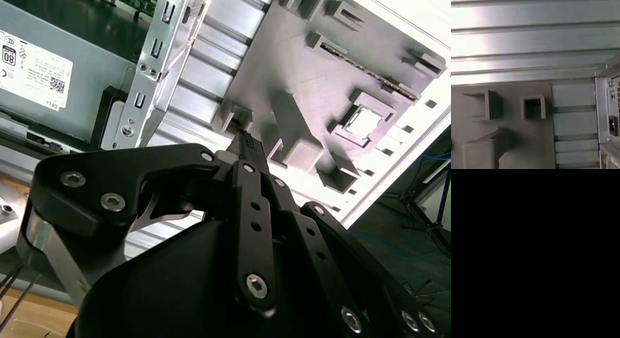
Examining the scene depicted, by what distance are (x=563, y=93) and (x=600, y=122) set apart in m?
0.07

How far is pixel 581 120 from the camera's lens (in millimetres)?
378

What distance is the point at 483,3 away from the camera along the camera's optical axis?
0.40 meters

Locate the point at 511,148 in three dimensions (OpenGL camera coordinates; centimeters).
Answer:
(-3.4, -9.0, -37.4)

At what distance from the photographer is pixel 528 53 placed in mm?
389

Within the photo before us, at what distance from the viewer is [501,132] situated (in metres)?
0.34

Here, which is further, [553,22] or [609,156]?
[553,22]

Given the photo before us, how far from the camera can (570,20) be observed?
0.39m

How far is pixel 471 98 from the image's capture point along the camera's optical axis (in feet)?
1.25

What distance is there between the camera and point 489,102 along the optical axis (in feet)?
1.13

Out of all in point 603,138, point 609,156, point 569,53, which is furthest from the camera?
point 569,53

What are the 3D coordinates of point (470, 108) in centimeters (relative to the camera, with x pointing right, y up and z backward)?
(-9.0, -3.3, -38.0)

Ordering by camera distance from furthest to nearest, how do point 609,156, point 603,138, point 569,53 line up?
point 569,53
point 603,138
point 609,156

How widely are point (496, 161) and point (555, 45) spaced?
0.20m

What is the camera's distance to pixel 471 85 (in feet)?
1.28

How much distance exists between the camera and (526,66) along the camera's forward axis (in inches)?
15.27

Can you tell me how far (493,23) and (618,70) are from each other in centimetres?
20.0

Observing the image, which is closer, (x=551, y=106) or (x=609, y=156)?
(x=609, y=156)

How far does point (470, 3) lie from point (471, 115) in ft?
0.53

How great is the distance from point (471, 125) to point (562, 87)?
0.14 metres

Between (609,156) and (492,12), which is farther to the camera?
(492,12)

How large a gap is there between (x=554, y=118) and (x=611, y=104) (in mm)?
83

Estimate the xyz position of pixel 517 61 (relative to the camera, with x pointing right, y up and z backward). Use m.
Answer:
(-0.026, 0.033, -0.389)
